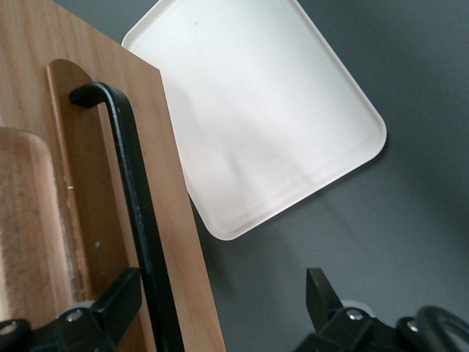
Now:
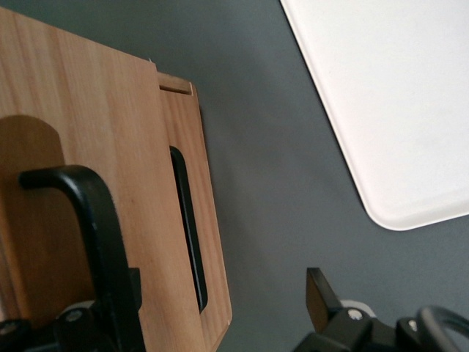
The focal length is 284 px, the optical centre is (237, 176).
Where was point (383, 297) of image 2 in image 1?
[237, 302]
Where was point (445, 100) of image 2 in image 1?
[242, 138]
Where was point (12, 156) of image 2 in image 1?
moved
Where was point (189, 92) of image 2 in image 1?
hidden
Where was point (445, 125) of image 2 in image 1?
[246, 155]
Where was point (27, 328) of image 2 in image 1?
on the gripper
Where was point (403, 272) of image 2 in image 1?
[246, 277]
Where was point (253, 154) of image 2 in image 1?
hidden
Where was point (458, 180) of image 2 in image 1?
[263, 195]
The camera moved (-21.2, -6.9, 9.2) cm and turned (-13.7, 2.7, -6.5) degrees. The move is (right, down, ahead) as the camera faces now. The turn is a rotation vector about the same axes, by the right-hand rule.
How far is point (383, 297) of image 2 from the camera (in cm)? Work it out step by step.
In image 1: (237, 302)
Lens distortion: small
Without the rotation = (237, 302) rotated by (13.7, -2.7, 6.5) degrees = (214, 226)
Disparity in x = 214 - 383 = -169 px
Pixels from centre = 214 - 237 = -23 px
Depth = (focal length · move right - pixels from centre · move ahead) / disparity = (284 · (-21.2) - (-23) · 9.2) / (-169) = (-6020.8 - (-211.6)) / (-169) = -5809.2 / (-169) = 34.4 cm
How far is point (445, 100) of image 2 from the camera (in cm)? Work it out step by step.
In image 1: (242, 138)
Lens distortion: small
Without the rotation = (242, 138) rotated by (13.7, -2.7, 6.5) degrees = (237, 65)
Disparity in x = 237 - 445 = -208 px
Pixels from centre = 237 - 237 = 0 px
Depth = (focal length · move right - pixels from centre · move ahead) / disparity = (284 · (-21.2) - 0 · 9.2) / (-208) = (-6020.8 - 0) / (-208) = -6020.8 / (-208) = 28.9 cm
